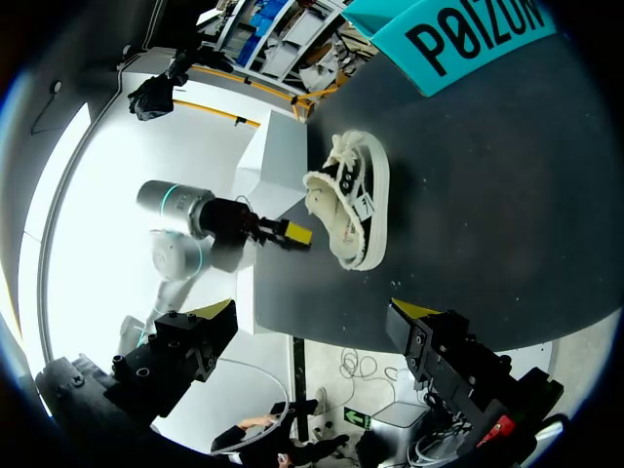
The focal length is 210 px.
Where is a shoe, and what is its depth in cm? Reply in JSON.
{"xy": [347, 192], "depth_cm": 29.9}
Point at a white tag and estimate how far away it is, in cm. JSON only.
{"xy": [363, 204], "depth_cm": 30.2}
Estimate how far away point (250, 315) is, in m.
1.215
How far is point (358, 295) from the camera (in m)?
0.346
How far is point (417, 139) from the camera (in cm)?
28.7
